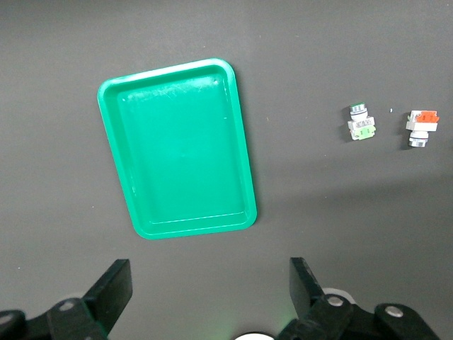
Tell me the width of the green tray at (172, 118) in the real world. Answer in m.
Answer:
My estimate is 0.262 metres.
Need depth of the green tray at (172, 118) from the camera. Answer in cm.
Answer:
It's roughly 53.9 centimetres from the lens.
